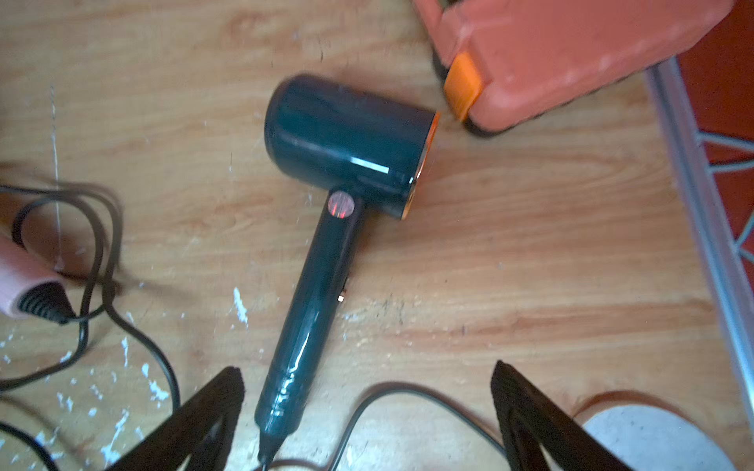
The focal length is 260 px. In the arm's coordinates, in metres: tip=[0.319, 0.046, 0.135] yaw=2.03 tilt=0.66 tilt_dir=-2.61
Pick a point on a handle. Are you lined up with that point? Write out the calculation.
Handle: pixel (307, 324)
Going straight down, the gripper lands at: (378, 327)
Offset right in the image ≈ -0.047 m
Offset up in the image ≈ 0.007 m
Image right, in the arm's axes = (cos(yaw), sin(yaw)) = (cos(2.03), sin(2.03)) = (-0.443, 0.896)
Image up, in the arm's axes = (-sin(yaw), cos(yaw)) = (-0.896, -0.443)
Move = offset right × image right + offset up × image up = -0.047 × (-0.443, 0.896) + 0.007 × (-0.896, -0.443) = (0.015, -0.045) m
Target = tip + move = (0.319, 0.046) + (0.015, -0.045) = (0.334, 0.001) m
Length of the move = √(0.015² + (-0.045)²) = 0.047 m
Lined up (within 0.02 m)? 0.047 ≥ 0.02, so no
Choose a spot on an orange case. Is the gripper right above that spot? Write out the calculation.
Orange case: pixel (527, 54)
Going straight down, the gripper lands at: (378, 327)
Offset right in the image ≈ 0.106 m
Offset up in the image ≈ 0.181 m
Image right, in the arm's axes = (cos(yaw), sin(yaw)) = (cos(2.03), sin(2.03)) = (-0.443, 0.896)
Image up, in the arm's axes = (-sin(yaw), cos(yaw)) = (-0.896, -0.443)
Move = offset right × image right + offset up × image up = 0.106 × (-0.443, 0.896) + 0.181 × (-0.896, -0.443) = (-0.209, 0.015) m
Target = tip + move = (0.319, 0.046) + (-0.209, 0.015) = (0.110, 0.061) m
Length of the move = √((-0.209)² + 0.015²) = 0.210 m
Lined up (within 0.02 m)? 0.210 ≥ 0.02, so no
